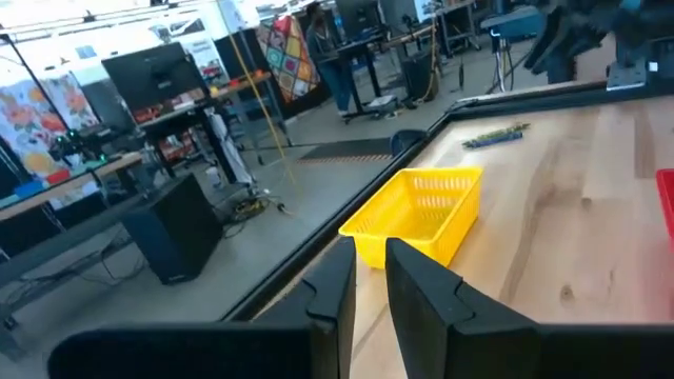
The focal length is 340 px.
Between the spot at column 250, row 301 and the spot at column 33, row 248, which is further from where the shot was taken?
Answer:
The farther one is the spot at column 33, row 248.
How far is the spot at column 552, row 233 from where the picture was taken in feet?
Answer:
I'd say 1.1 ft.
In this picture, how far from the camera is the spot at column 70, row 27 in feet?
Answer:
It's about 10.6 ft away.
Please report the distance between the lens and the spot at column 181, row 228. In feet, please.
Answer:
The depth is 7.5 ft.
between the spot at column 363, row 194 and the spot at column 150, row 204 which is further from camera
Answer:
The spot at column 150, row 204, I'd say.
